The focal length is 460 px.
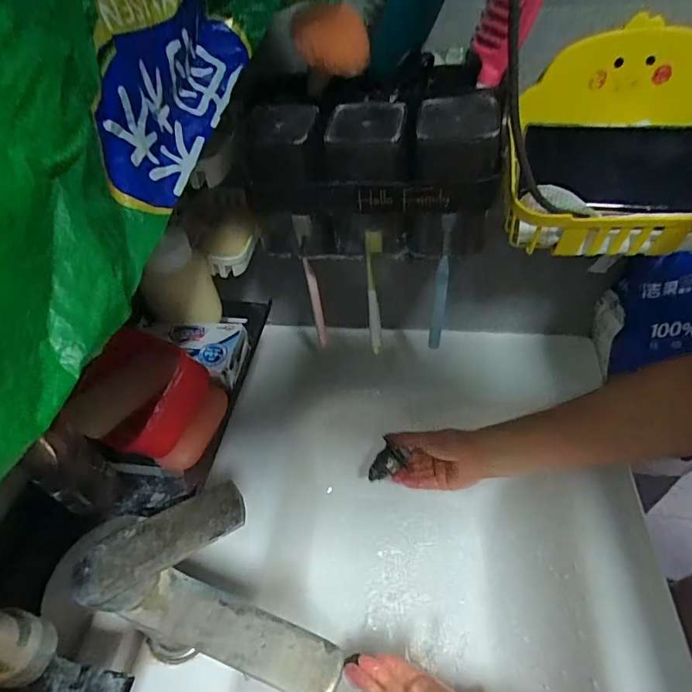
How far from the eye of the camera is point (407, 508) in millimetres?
600

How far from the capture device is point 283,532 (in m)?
0.57

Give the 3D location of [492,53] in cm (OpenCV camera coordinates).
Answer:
(12.4, -24.6, 39.9)

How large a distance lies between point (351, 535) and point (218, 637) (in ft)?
1.05

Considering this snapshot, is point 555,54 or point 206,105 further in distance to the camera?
point 555,54

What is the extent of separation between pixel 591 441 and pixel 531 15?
1.219 feet

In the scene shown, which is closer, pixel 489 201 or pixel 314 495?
pixel 489 201

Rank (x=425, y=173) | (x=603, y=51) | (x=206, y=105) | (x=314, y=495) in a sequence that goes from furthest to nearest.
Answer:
(x=314, y=495) → (x=603, y=51) → (x=425, y=173) → (x=206, y=105)

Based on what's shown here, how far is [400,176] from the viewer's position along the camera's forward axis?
0.37m

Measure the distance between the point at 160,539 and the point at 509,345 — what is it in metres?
0.51

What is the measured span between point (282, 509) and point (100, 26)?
0.52 meters

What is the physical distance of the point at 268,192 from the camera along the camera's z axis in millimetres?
391

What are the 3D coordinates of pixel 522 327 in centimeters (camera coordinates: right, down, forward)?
(24.2, -2.4, 63.3)

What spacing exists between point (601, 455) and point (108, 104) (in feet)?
1.52

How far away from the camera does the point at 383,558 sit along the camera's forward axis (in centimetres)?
57.0

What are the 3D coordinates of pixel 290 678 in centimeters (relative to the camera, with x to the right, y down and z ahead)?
(-3.4, 20.2, 26.7)

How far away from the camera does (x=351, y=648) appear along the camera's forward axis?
1.634 ft

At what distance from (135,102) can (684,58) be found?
0.45 metres

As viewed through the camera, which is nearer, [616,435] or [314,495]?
[616,435]

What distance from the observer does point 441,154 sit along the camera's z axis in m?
0.35

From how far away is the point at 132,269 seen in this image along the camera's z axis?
0.569 feet

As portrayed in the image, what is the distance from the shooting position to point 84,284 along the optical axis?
0.15m

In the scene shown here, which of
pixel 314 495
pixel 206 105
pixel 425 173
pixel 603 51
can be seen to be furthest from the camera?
pixel 314 495
